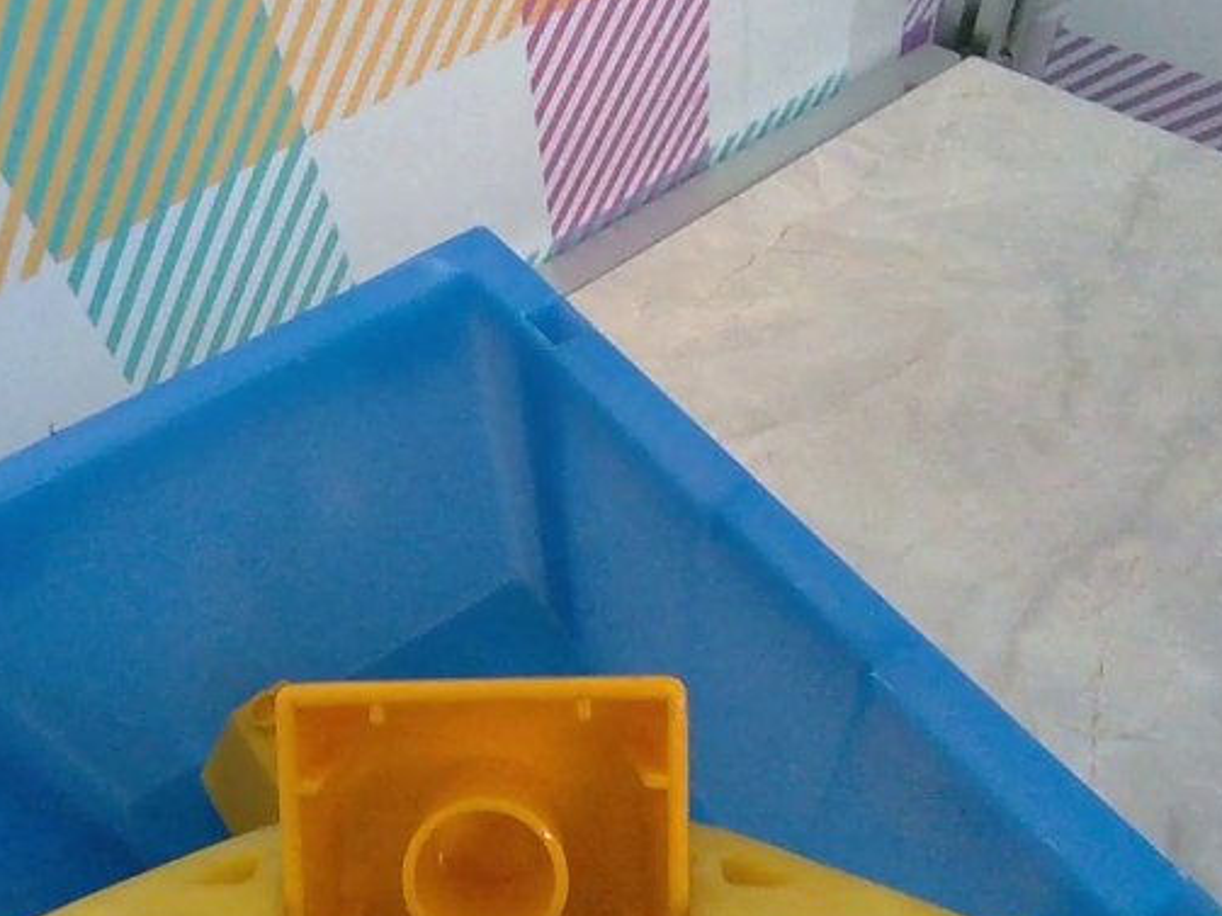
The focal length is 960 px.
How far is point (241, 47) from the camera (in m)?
0.277
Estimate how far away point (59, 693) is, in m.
0.205
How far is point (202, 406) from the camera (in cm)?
18.2
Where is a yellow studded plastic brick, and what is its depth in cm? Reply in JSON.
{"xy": [487, 832], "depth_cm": 7.7}
